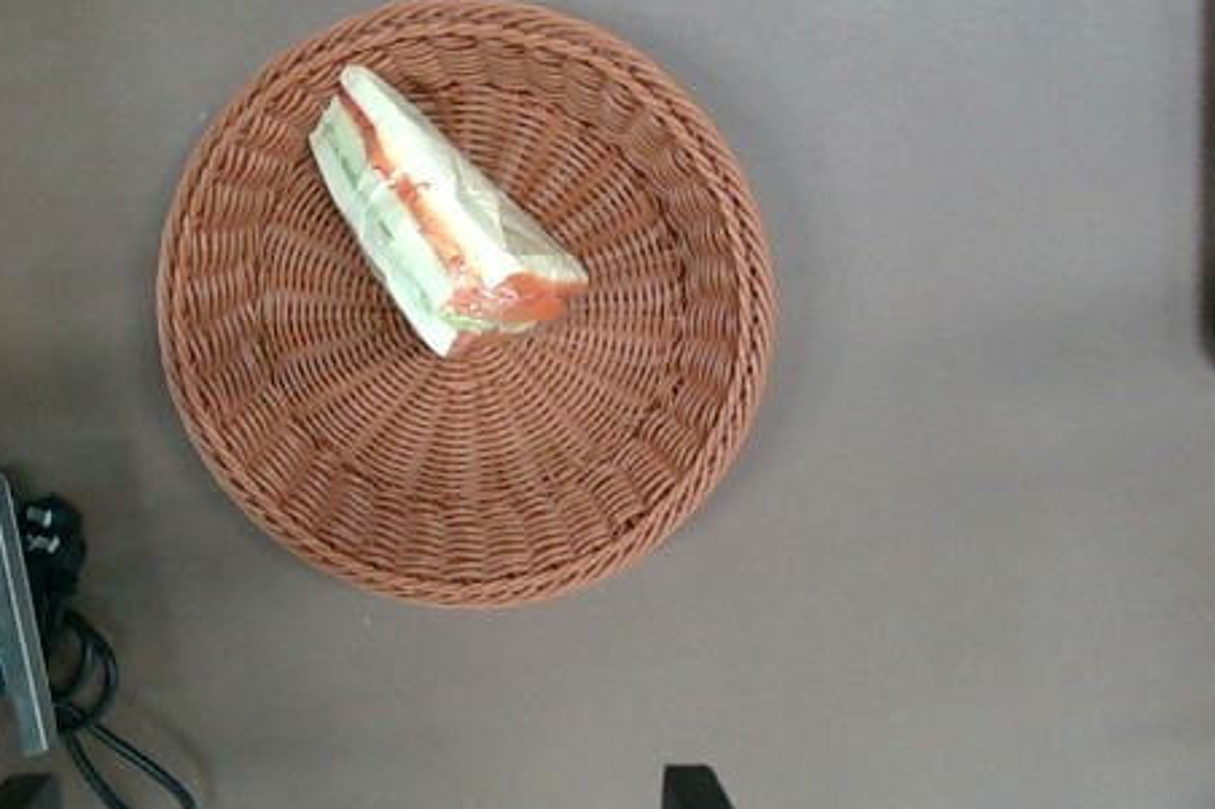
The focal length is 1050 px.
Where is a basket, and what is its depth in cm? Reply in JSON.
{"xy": [506, 471], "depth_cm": 55.4}
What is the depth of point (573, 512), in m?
0.540
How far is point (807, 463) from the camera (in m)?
0.563
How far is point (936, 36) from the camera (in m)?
0.510
